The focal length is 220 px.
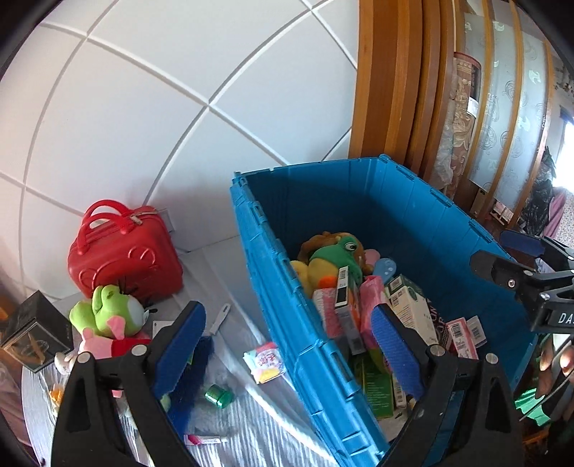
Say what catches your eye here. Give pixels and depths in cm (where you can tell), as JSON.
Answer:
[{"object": "tube", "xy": [204, 439]}, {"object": "dark box", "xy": [32, 330]}, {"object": "rolled rug", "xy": [462, 107]}, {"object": "small sachet", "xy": [265, 363], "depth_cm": 39.3}, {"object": "green plush frog", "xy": [107, 312], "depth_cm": 33.5}, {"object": "red mini suitcase", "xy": [122, 251], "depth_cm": 39.3}]

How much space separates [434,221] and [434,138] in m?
0.570

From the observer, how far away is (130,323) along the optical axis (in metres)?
0.364

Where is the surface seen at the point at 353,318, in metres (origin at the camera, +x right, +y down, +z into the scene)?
(0.088, 0.098, 0.267)

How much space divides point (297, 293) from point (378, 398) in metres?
0.210

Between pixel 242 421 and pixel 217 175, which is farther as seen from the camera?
pixel 217 175

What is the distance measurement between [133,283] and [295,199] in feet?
1.453

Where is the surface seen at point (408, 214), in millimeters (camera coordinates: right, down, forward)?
(301, -70, 481)

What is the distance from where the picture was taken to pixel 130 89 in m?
0.320

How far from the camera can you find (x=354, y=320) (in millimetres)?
267

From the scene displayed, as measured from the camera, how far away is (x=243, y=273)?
2.048 feet

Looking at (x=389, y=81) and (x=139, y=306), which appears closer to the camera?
(x=139, y=306)

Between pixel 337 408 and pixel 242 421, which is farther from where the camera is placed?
pixel 242 421

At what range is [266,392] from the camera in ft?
1.251

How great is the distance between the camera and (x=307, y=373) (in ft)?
0.586

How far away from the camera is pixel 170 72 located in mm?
345

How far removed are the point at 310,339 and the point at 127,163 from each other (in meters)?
0.572

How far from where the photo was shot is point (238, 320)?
0.505m
